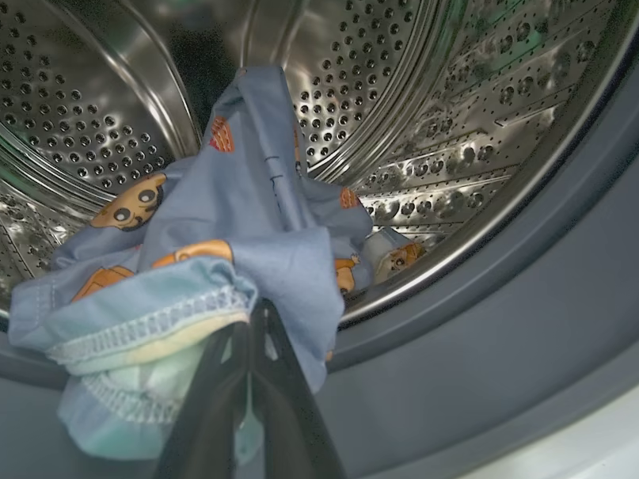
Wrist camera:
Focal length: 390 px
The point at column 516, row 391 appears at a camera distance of fifteen centimetres.
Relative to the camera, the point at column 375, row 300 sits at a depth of twenty-one centimetres.
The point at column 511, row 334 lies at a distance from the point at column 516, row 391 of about two centimetres.
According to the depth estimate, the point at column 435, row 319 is nineteen centimetres from the camera.
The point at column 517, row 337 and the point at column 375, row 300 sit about six centimetres from each other.
